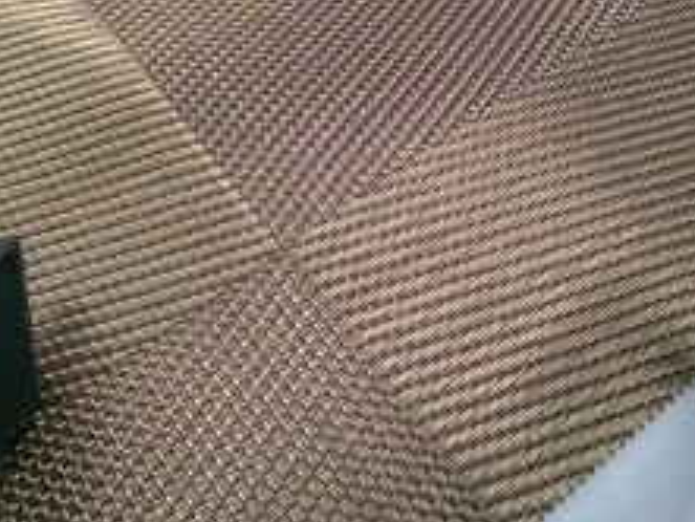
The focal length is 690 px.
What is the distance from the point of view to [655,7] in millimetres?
128

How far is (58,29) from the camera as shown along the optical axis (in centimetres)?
12.0

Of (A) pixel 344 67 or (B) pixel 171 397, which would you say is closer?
(B) pixel 171 397

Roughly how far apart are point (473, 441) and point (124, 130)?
7.3 centimetres

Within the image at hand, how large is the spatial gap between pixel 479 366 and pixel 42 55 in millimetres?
92

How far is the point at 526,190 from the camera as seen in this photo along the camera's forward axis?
110mm

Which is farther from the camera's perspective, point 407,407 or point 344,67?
point 344,67

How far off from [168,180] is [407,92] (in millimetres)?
43

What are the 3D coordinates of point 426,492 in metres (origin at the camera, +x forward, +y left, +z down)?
(0.091, -0.010, 0.030)

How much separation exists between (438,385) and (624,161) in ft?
0.162

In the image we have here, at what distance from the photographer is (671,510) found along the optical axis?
9.2 centimetres

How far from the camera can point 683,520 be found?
0.092 meters

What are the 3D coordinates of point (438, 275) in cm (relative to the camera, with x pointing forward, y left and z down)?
(10.4, -1.3, 0.2)

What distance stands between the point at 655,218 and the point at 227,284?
0.067 meters

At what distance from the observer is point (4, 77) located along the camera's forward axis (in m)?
0.115

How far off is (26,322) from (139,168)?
3.6 cm

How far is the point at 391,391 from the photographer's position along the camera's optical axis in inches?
3.79

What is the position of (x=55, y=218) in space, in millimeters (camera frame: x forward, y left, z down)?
(105, 46, -7)

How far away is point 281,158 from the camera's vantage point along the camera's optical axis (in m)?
0.111

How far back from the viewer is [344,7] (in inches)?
4.92

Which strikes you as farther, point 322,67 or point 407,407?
point 322,67
